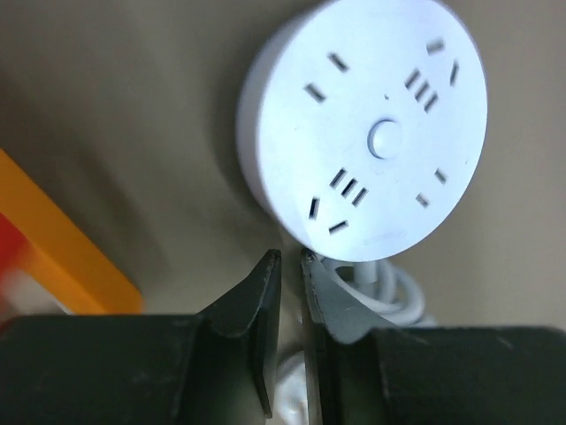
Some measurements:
In this image, the depth of the orange power strip seen at (53, 248) is roughly 0.104 meters.
Straight-line distance, the spot at pixel (162, 96) to the spot at pixel (285, 382): 0.149 meters.
How much farther the spot at pixel (462, 269) is than the spot at pixel (162, 96) from the camera: 0.091 meters.
The distance from the camera to the spot at pixel (37, 260) comes out to 0.100 meters.
The distance from the camera to the spot at pixel (475, 223) comes out to 0.202 meters.
Seen from the camera, the spot at pixel (167, 129) lies at a depth of 0.126 meters.
Taking depth into account, the spot at pixel (456, 158) and the spot at pixel (37, 260) are 0.148 meters apart.
Looking through the camera, the spot at pixel (456, 158) is about 0.134 meters away.
